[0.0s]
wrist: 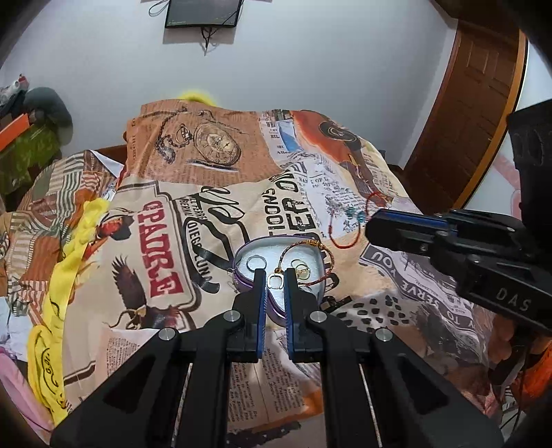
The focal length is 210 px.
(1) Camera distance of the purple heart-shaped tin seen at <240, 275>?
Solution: approx. 0.205 meters
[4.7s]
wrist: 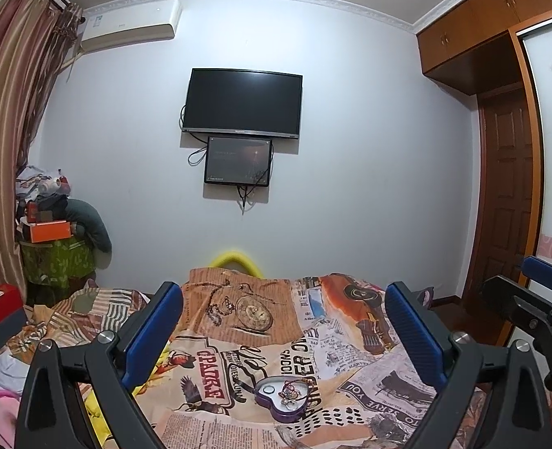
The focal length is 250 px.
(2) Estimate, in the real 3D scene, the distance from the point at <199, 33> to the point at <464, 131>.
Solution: approx. 2.413 meters
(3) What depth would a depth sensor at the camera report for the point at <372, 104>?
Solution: approx. 1.596 meters
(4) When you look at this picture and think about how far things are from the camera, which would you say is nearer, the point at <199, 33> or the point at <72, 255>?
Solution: the point at <72, 255>
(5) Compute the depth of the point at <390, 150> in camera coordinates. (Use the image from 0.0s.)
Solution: approx. 1.863 meters
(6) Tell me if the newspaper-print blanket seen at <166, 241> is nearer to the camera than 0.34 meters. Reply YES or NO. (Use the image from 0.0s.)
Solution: YES
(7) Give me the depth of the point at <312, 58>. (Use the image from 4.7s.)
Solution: approx. 1.499 meters
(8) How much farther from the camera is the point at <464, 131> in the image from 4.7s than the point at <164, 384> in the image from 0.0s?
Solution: 1.682 meters
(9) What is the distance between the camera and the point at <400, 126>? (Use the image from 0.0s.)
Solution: approx. 1.665 meters
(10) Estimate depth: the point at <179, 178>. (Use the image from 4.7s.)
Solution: approx. 1.524 meters
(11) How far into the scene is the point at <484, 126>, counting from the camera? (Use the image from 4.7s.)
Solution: approx. 1.560 meters
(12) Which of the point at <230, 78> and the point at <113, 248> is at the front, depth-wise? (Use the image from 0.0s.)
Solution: the point at <113, 248>
